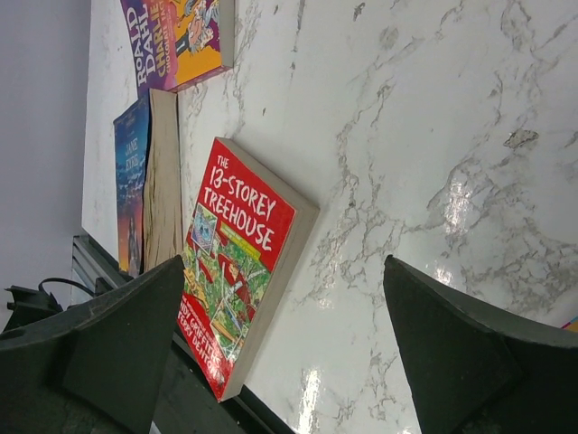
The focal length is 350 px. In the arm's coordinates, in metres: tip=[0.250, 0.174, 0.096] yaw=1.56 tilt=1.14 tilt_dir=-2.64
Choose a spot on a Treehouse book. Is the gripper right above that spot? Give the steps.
Treehouse book: at (236, 289)
Where the gripper would land: (389, 257)
Error right in the picture ≈ -0.130 m
Error up in the picture ≈ -0.031 m
Picture right, in the arm's axes = (cos(yaw), sin(yaw)) = (cos(1.56), sin(1.56)) = (0.011, 1.000)
Picture up, in the arm's axes = (-sin(yaw), cos(yaw)) = (-1.000, 0.011)
Move = error right × picture right + error up × picture up = -0.130 × (0.011, 1.000) + (-0.031) × (-1.000, 0.011) = (0.030, -0.130) m
Target = tip + move = (0.250, 0.174) + (0.030, -0.130) = (0.280, 0.044) m
Length of the move = √(0.030² + (-0.130)²) = 0.133 m
Lined up (within 0.02 m)? 0.133 ≥ 0.02, so no
